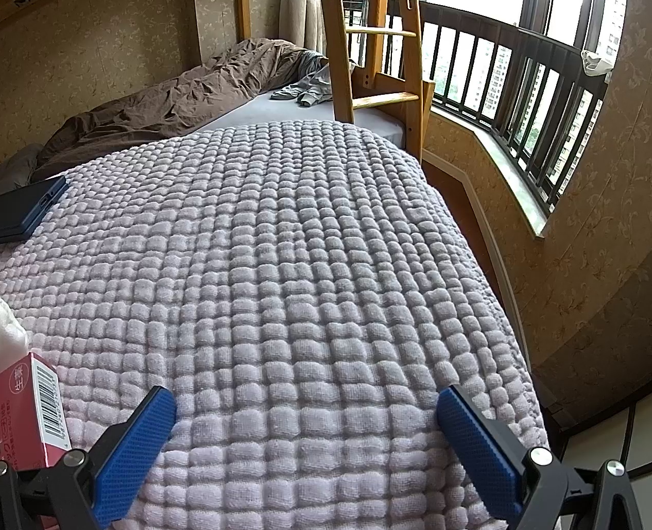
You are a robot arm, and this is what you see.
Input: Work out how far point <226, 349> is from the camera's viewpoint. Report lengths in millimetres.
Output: Estimated at 114 millimetres.
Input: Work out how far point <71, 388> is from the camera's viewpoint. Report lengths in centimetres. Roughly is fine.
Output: 10 centimetres, roughly.
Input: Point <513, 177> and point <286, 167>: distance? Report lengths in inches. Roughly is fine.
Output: Looks like 51 inches.
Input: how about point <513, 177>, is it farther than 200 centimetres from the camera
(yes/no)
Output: no
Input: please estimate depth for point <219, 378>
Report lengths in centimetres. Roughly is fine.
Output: About 11 centimetres from the camera.
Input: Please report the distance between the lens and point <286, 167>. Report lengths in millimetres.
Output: Depth: 206 millimetres.
